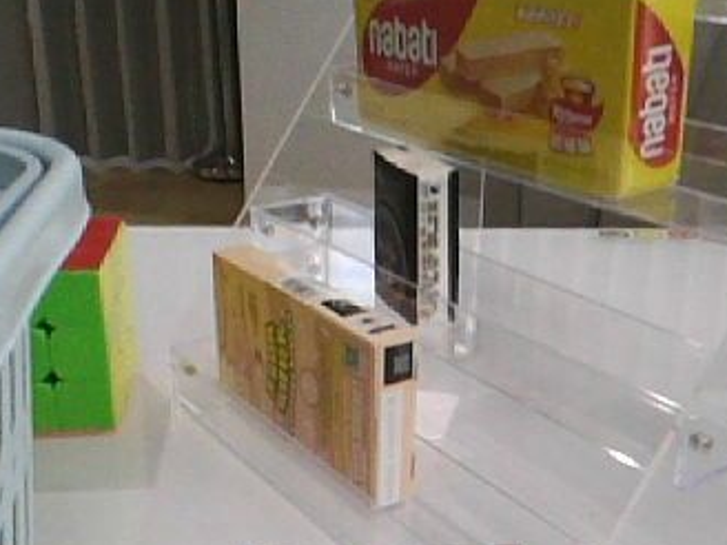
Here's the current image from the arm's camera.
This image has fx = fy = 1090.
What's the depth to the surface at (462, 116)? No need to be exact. About 53 cm
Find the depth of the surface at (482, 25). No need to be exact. About 51 cm
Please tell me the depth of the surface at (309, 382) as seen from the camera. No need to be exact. About 53 cm
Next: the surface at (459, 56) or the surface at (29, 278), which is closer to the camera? The surface at (29, 278)
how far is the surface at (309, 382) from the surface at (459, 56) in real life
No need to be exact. About 17 cm
